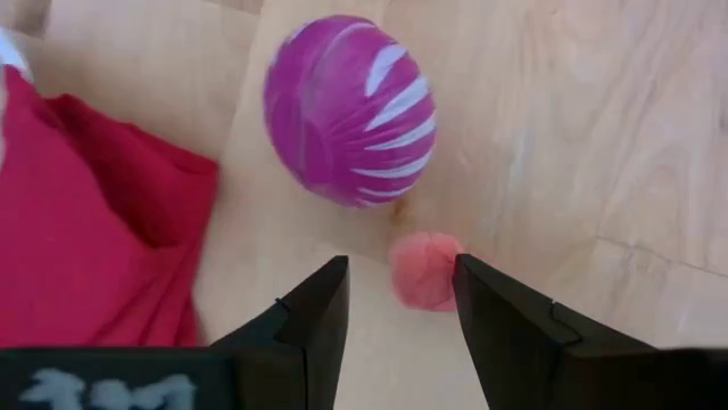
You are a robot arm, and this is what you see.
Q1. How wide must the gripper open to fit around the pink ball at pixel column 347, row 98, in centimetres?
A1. 5.0cm.

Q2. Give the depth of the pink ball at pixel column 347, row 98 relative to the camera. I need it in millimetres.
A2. 90mm.

